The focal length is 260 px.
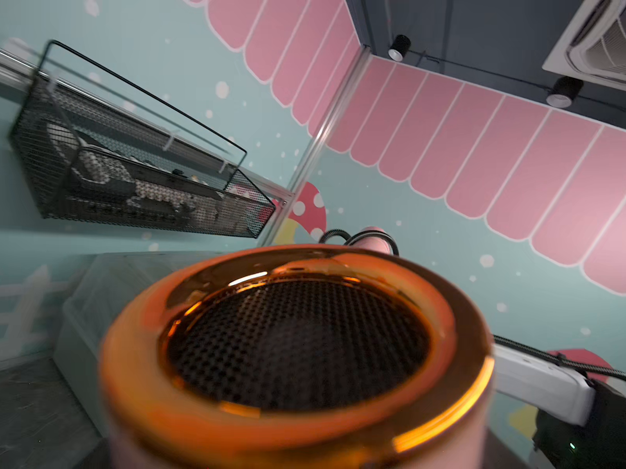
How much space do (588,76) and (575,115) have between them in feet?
6.440

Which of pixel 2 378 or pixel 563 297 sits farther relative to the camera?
pixel 563 297

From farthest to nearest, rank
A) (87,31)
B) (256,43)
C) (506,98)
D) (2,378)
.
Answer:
(506,98) > (256,43) > (2,378) > (87,31)

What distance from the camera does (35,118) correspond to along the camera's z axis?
0.945 ft

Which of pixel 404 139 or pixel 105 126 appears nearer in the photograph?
pixel 105 126

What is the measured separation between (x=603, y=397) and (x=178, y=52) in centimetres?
76.0

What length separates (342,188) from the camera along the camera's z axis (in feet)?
2.800

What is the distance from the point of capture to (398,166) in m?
0.792

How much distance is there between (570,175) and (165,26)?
88.8 cm

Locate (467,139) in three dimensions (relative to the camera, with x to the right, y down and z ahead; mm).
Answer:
(418, -242, 728)

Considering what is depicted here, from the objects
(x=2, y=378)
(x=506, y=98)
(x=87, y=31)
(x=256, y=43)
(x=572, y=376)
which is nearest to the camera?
(x=87, y=31)

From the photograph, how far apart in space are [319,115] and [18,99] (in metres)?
0.702

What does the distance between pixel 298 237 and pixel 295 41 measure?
0.526m

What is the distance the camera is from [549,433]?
0.398m

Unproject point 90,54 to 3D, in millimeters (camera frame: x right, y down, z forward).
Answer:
(-308, -233, 341)

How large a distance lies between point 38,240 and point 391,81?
92.4cm

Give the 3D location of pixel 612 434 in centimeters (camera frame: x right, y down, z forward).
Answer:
(34.7, 21.9, 32.9)

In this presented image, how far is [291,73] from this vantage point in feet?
2.187

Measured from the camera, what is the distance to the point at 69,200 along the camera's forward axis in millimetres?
251

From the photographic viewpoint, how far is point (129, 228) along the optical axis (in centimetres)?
50.6

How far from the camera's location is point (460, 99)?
0.743m

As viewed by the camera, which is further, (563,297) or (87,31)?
(563,297)

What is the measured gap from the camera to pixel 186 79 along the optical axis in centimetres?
46.3
